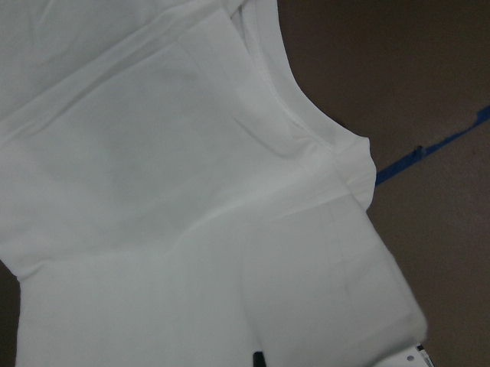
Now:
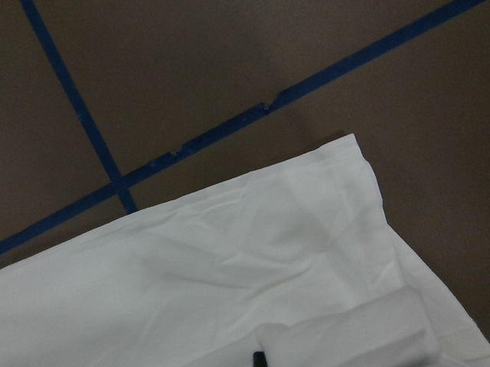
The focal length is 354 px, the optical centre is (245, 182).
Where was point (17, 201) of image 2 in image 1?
out of view
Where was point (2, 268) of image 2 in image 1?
out of view
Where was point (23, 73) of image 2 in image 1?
out of view
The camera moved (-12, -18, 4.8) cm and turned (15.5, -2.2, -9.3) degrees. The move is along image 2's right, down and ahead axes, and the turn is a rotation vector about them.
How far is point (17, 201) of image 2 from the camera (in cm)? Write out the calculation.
Same point in image 1: out of view, so can't triangulate
Estimated depth ≈ 27.7 cm
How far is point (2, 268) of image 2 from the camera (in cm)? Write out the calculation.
Same point in image 1: out of view, so can't triangulate
Estimated depth ≈ 27.7 cm
